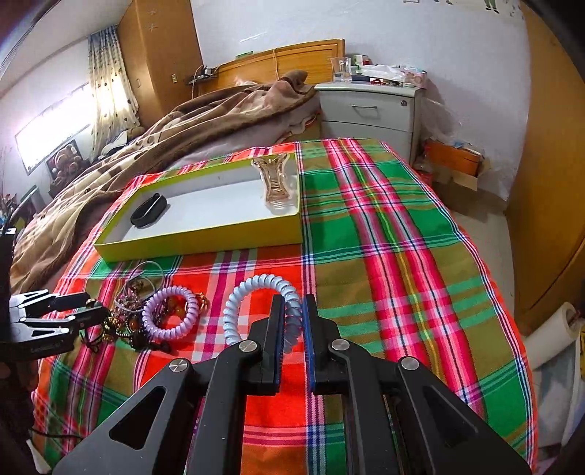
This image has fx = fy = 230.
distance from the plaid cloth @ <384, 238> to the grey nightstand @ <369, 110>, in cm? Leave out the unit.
73.9
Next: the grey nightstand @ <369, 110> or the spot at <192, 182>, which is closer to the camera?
spot at <192, 182>
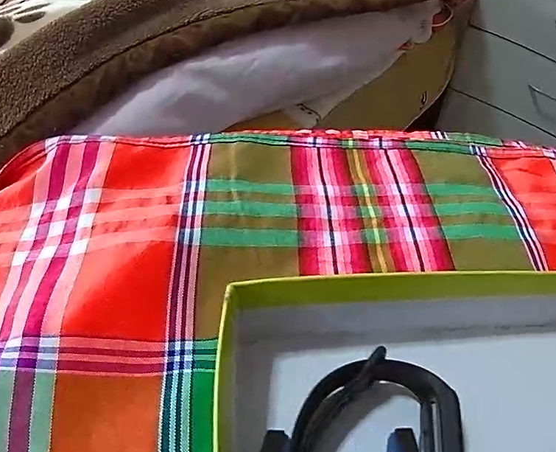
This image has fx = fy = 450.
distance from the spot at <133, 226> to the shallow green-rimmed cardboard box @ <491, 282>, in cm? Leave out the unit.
14.7
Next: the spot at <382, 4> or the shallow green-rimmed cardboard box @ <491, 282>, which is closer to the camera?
shallow green-rimmed cardboard box @ <491, 282>
